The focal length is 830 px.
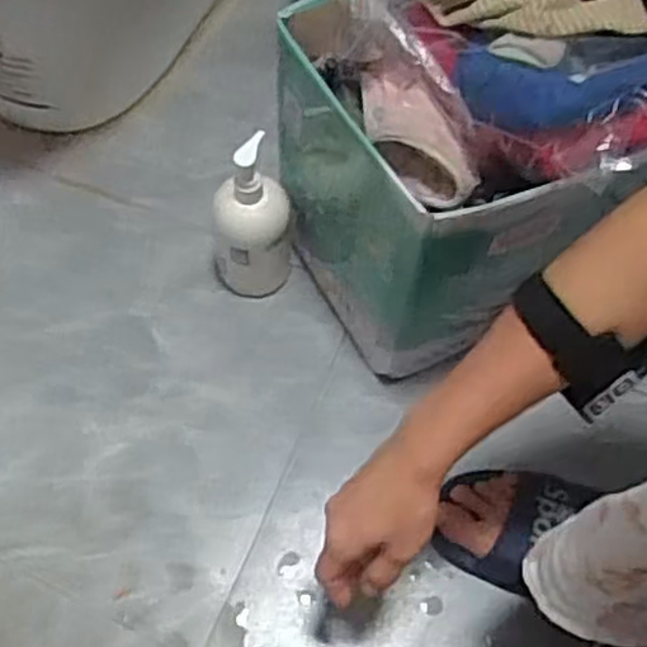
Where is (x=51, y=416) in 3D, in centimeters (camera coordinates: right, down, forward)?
(-27.3, 9.2, 81.0)

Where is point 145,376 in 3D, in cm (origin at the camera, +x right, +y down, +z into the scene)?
(-18.2, 5.2, 83.1)

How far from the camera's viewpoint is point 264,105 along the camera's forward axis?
0.97 metres

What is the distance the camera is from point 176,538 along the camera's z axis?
2.483ft

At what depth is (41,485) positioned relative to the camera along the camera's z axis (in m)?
0.78

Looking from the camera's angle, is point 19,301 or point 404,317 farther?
point 19,301

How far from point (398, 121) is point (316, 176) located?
13.4 cm

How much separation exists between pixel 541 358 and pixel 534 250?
0.20 metres

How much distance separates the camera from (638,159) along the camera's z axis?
583mm

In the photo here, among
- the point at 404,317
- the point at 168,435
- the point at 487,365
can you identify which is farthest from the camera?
the point at 168,435

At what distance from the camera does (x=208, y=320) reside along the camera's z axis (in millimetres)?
863

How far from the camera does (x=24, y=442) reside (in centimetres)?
79.9

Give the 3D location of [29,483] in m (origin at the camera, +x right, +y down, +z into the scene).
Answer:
(-0.284, 0.154, 0.780)

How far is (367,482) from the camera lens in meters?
0.55

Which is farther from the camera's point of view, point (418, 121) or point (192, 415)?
point (192, 415)

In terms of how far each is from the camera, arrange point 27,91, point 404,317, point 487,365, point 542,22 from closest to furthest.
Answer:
1. point 487,365
2. point 542,22
3. point 404,317
4. point 27,91

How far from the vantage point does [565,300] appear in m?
0.49

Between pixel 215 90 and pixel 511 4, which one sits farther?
pixel 215 90

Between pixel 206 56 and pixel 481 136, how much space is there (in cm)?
48.8

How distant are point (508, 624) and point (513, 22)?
486mm

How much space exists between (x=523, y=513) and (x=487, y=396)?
26.7 cm

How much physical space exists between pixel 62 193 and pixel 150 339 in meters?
0.22

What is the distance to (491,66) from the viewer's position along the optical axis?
0.58 metres
